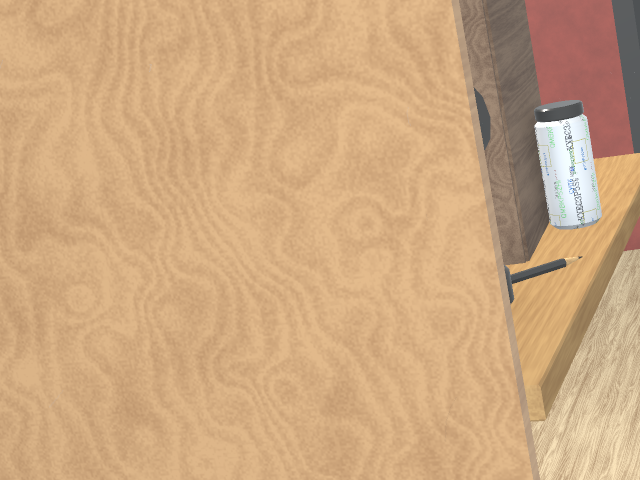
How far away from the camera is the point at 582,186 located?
4.974 ft

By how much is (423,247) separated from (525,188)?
57.2 centimetres

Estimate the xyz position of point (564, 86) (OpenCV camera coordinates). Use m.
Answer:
(0.795, -0.499, 4.323)

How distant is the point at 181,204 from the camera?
963 mm

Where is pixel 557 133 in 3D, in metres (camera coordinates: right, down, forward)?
(0.269, -0.120, 1.505)

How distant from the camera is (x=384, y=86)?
35.10 inches

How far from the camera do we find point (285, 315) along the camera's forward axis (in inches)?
37.72

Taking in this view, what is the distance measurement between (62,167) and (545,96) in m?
3.507

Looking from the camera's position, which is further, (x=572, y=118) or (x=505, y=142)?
(x=572, y=118)

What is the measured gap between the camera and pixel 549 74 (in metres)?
4.325

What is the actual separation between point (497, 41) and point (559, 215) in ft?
0.781

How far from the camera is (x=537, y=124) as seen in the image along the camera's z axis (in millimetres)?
1526

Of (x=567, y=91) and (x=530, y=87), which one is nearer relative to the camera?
(x=530, y=87)

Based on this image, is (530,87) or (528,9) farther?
(528,9)

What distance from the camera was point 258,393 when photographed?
3.219 feet

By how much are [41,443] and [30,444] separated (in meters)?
0.010

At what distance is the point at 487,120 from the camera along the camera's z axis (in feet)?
4.115
